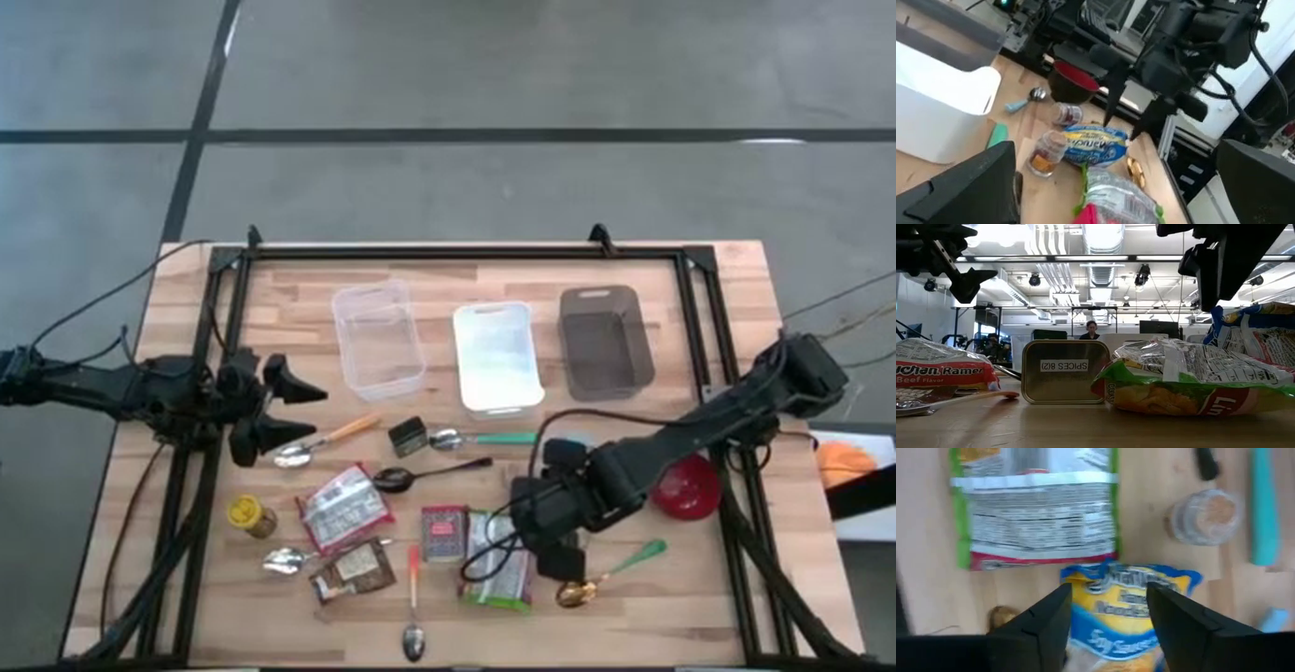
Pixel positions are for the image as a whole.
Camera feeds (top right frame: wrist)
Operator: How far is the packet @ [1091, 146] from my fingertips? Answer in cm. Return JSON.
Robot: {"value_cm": 37.6}
